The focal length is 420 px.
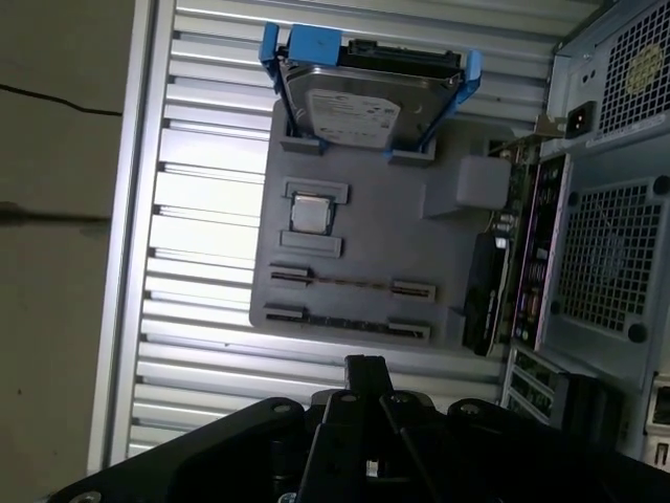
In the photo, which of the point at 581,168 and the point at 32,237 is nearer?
the point at 581,168

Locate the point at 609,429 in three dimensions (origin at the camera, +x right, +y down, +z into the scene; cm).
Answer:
(15.3, 9.6, 22.8)

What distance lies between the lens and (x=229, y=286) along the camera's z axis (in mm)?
379

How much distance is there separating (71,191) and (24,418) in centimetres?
68.4

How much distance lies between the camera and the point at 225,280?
379 millimetres

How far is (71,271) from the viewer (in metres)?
1.166

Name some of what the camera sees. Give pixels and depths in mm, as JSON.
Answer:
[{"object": "ram", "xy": [347, 321], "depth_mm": 372}]

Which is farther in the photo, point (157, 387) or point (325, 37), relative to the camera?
point (157, 387)

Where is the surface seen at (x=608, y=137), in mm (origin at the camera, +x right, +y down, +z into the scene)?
(181, -79, 272)

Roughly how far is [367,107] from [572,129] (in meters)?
0.194

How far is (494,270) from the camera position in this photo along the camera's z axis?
0.300 metres

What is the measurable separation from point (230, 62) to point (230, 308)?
0.732 ft

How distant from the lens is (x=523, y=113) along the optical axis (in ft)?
1.225

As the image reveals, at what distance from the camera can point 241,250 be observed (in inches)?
14.87

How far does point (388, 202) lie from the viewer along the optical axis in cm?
36.9

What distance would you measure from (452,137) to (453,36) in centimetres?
9.2

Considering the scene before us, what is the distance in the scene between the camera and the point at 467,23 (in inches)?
14.55
